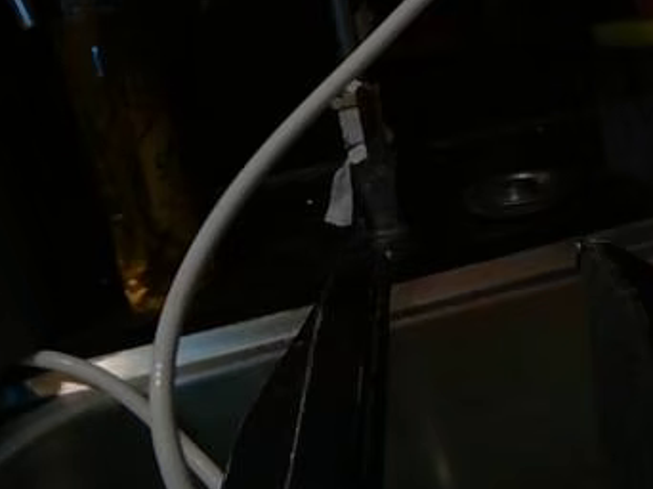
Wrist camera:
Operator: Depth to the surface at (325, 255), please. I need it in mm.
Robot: Depth: 579 mm.
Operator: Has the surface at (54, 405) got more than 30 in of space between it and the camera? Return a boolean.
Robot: false
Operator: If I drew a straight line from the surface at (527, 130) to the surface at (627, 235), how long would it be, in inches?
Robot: approx 4.8 in
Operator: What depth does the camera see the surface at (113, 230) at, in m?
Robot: About 0.534 m from the camera.
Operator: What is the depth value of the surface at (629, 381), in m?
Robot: It's about 0.083 m away.
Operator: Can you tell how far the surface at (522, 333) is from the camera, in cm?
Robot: About 50.3 cm.
